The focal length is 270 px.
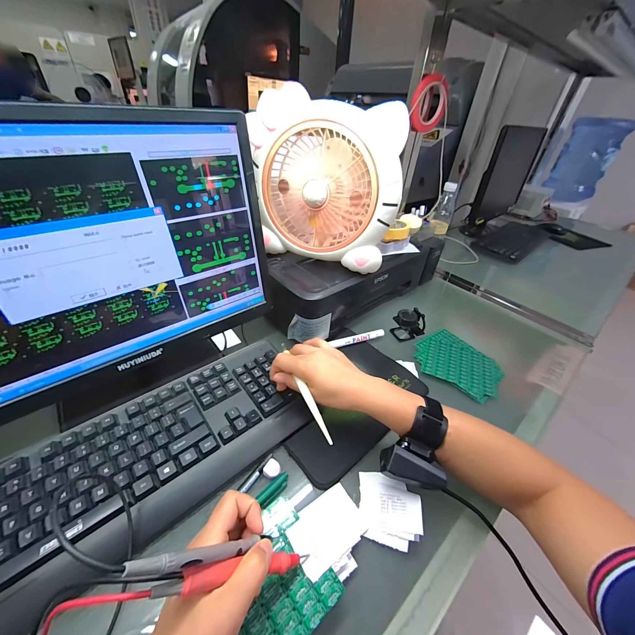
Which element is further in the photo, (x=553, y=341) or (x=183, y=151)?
(x=553, y=341)

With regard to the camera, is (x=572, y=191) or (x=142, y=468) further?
(x=572, y=191)

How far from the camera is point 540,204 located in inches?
51.39

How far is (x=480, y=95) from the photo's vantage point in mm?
1303

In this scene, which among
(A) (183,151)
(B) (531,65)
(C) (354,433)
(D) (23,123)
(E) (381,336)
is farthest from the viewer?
(B) (531,65)

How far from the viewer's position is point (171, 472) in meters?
0.309

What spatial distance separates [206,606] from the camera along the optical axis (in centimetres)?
18.5

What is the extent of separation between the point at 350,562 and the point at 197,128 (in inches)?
20.01

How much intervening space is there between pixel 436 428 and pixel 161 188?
426mm

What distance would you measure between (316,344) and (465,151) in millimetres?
1591

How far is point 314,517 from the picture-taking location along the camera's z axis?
30.6 centimetres

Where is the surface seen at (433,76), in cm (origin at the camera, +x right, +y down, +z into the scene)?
(26.6, -55.3, 63.0)

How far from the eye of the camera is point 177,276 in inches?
14.71

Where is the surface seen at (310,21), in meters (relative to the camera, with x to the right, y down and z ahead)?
(-0.050, -1.978, 1.832)

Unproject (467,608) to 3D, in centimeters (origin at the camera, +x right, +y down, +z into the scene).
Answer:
(23.1, 44.8, 42.3)

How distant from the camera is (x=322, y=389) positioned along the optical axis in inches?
12.83

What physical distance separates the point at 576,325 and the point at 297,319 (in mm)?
734

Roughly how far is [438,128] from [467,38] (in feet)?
1.497

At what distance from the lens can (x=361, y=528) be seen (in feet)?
0.985

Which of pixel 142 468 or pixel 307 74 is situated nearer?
pixel 142 468

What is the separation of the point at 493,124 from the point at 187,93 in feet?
5.798

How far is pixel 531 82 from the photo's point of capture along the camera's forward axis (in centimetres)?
114.5

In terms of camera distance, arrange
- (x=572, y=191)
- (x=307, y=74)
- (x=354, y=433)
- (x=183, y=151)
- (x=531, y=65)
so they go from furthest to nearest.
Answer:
(x=307, y=74)
(x=572, y=191)
(x=531, y=65)
(x=354, y=433)
(x=183, y=151)
